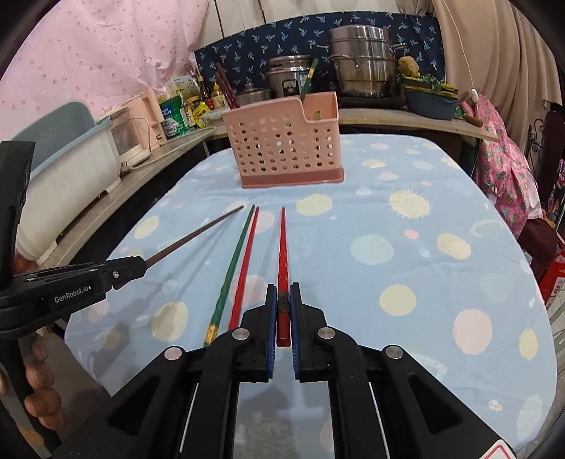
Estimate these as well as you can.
- extra depth of the surface at <200, 144> over the surface at <103, 179>: 31.5 centimeters
- the surface at <244, 103> distance from viewpoint: 83.4 centimeters
- the surface at <439, 214> camera distance: 24.4 centimeters
